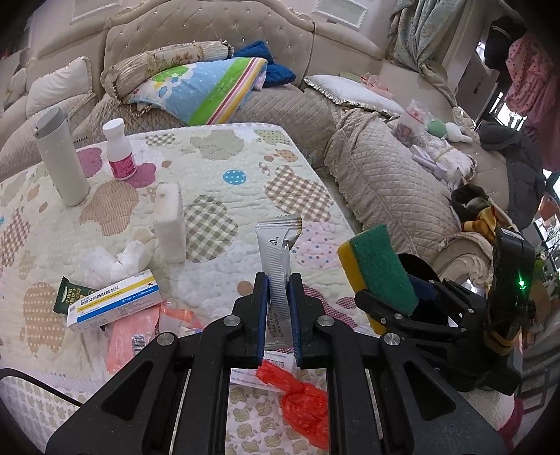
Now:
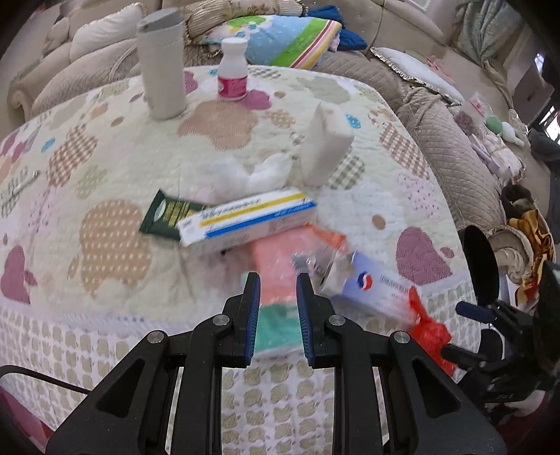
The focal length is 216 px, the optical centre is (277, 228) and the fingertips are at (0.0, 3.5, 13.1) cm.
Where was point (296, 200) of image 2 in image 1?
[144, 284]
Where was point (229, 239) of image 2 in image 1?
[93, 323]
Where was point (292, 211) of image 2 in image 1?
[136, 297]
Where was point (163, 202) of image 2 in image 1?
[66, 287]
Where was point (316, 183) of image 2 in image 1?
[176, 261]
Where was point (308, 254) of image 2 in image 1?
[148, 334]
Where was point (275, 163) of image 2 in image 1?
[129, 252]
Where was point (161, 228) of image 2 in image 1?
[65, 309]
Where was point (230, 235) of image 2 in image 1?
[92, 320]
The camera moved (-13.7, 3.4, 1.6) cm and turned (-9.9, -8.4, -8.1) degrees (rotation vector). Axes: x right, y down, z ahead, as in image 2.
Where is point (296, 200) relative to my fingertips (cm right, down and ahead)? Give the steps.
In image 1: (144, 284)
Lens distortion: too large to triangulate
Depth by eye: about 20.6 cm
Right of the camera: about 1.9 cm
Down from the camera: about -2.8 cm
Offset = (right, down, depth) - fingertips = (1.9, -2.8, 20.6) - (0.0, 3.5, 13.1) = (1.9, -6.3, 7.5) cm
If I closed now, would that point be between the fingertips? no
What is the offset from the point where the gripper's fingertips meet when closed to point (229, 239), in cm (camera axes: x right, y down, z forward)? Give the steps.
In image 1: (93, 323)
Lens distortion: too large to triangulate
Depth by eye: about 17.1 cm
Right of the camera = (x - centre x) * depth / focal length = (229 - 277) * 17.1 / 216 = -3.8 cm
Down from the camera = (y - centre y) * depth / focal length = (239 - 228) * 17.1 / 216 = 0.9 cm
Offset = (right, down, depth) - fingertips = (-3.8, 0.9, 17.1) - (0.0, 3.5, 13.1) = (-3.8, -2.6, 4.0) cm
If I closed now, would that point be between the fingertips? no
